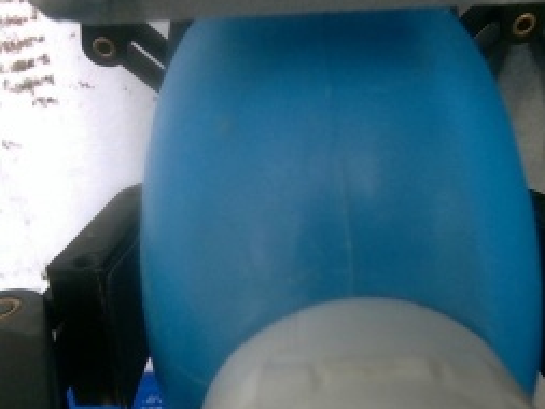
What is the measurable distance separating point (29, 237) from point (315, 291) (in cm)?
28.5

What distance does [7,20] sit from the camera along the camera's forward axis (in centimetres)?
25.3

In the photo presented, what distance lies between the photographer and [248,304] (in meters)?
0.065

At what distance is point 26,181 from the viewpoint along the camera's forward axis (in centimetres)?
28.6

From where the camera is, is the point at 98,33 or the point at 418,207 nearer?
the point at 418,207

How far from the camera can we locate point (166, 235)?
2.77 inches

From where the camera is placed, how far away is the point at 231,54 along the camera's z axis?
0.070 meters

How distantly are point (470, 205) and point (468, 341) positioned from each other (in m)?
0.019

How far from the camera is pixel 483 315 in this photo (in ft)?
0.215

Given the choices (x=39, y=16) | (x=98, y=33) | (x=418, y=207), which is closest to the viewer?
(x=418, y=207)

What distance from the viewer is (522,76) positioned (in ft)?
1.254

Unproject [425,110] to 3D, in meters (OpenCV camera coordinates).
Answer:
(0.022, -0.013, 0.066)

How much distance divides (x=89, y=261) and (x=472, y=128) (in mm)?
63

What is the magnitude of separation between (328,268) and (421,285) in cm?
1.3

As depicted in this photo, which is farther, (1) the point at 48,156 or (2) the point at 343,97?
(1) the point at 48,156

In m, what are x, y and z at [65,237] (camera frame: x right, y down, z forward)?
(-0.131, 0.021, 0.299)

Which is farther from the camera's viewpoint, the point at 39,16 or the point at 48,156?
the point at 48,156

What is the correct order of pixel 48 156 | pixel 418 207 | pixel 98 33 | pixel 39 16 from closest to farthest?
pixel 418 207 < pixel 98 33 < pixel 39 16 < pixel 48 156

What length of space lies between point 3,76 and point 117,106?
6.6 centimetres

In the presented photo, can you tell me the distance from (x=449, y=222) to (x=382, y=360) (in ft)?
0.074

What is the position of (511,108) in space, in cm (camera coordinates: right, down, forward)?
(19.7, -7.9, 37.8)

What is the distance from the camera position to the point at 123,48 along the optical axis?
0.110 m

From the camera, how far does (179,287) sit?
0.069m
